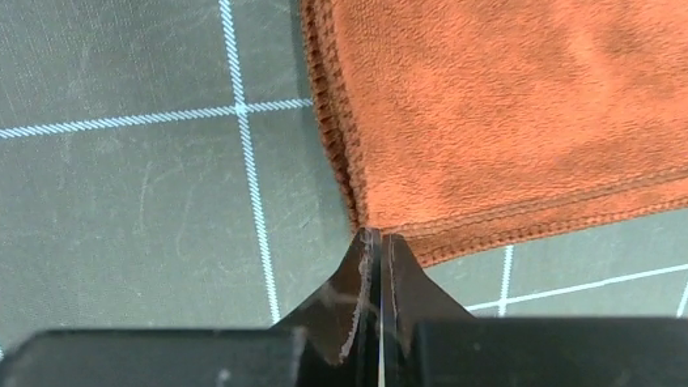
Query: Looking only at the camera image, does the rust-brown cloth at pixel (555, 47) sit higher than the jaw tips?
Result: Yes.
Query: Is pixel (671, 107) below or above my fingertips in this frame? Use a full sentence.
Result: Pixel (671, 107) appears above the fingertips in the frame.
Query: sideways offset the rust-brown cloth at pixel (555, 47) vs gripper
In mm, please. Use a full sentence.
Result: In the left-right direction, the rust-brown cloth at pixel (555, 47) is displaced from the claw by 61 millimetres to the right.
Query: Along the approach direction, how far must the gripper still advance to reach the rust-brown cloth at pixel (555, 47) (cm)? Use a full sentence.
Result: Measured along the approach axis, the fingertips are short of the rust-brown cloth at pixel (555, 47) by 6.9 centimetres.
